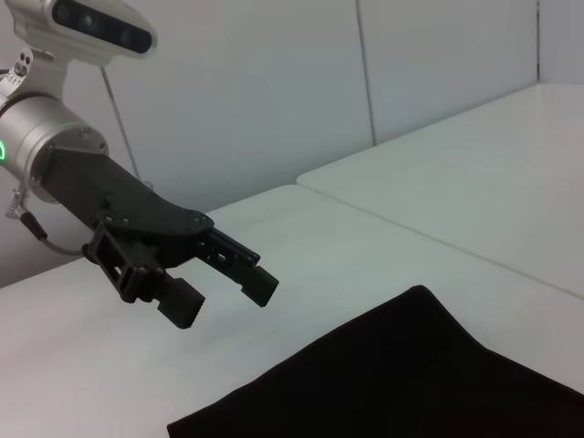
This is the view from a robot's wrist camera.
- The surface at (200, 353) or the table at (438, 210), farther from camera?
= table at (438, 210)
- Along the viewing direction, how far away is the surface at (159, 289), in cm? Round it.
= 32
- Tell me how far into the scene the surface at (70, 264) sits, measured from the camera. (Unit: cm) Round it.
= 71
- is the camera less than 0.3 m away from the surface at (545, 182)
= No.
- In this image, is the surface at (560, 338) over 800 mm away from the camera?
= No.
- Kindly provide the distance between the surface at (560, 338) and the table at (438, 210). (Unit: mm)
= 261
